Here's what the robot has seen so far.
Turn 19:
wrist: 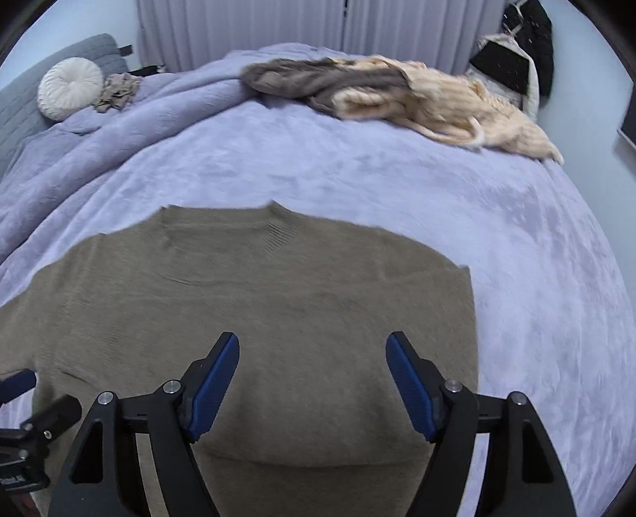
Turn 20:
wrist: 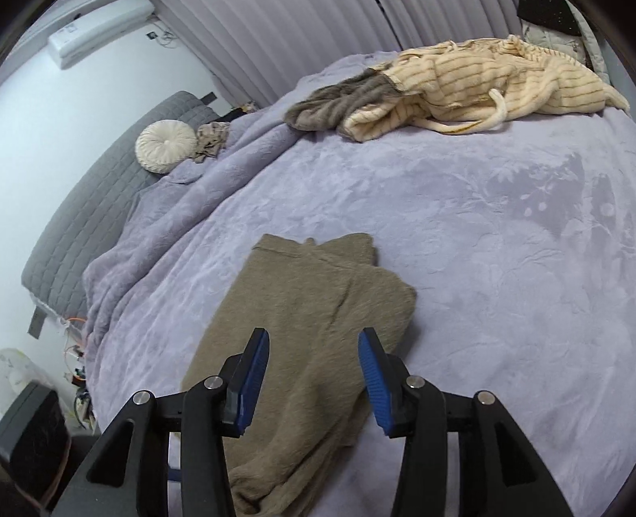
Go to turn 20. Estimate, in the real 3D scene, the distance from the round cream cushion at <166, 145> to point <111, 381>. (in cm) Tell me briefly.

Looks like 120.9 cm.

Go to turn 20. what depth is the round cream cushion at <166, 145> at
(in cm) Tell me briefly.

Roughly 109.2 cm from the viewpoint.

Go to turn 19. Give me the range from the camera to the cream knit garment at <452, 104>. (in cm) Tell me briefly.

Estimated at 35.6 cm.

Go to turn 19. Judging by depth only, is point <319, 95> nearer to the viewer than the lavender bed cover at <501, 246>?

no

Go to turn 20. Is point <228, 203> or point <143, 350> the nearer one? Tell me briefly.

Point <143, 350> is closer.

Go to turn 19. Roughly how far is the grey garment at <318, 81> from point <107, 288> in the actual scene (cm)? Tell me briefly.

Roughly 46.9 cm in a straight line.

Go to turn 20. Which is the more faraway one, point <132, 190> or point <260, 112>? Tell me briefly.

My answer is point <260, 112>.

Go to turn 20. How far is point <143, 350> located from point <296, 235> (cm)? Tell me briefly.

Roughly 40.7 cm in a straight line.

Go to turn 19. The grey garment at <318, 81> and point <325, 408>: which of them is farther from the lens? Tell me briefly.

Farther: the grey garment at <318, 81>

